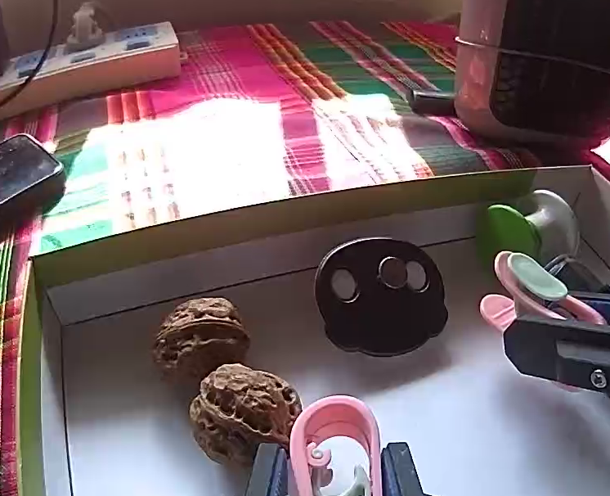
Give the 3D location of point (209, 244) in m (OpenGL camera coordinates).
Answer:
(-0.033, 0.002, -0.171)

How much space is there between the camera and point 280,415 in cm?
12.5

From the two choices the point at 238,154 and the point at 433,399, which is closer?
the point at 433,399

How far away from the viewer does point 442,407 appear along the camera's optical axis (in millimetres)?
150

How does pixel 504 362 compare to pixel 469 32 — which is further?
pixel 469 32

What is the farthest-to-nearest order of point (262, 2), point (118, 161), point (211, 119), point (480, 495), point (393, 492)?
point (262, 2) > point (211, 119) > point (118, 161) > point (480, 495) > point (393, 492)

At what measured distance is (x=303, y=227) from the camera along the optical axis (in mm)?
181

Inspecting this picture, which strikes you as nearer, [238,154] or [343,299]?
[343,299]

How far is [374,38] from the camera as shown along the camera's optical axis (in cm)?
43.7

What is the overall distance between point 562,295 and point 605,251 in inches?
3.61

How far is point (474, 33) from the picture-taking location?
0.253 m

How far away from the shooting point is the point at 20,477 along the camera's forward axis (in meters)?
0.092

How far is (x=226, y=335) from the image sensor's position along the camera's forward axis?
0.148 meters

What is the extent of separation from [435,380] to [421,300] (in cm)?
2.7

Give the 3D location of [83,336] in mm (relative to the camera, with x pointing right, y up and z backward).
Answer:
(-79, -29, -165)

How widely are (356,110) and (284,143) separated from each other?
0.063 meters

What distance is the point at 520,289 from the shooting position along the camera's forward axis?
0.147 metres

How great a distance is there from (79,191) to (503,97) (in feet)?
0.759

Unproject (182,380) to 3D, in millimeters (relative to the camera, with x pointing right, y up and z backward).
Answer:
(-37, -39, -145)

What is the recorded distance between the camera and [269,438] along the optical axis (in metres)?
0.122

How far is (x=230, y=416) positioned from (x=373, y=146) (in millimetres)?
190

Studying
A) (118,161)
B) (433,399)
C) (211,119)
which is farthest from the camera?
(211,119)

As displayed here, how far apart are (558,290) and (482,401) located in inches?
1.74
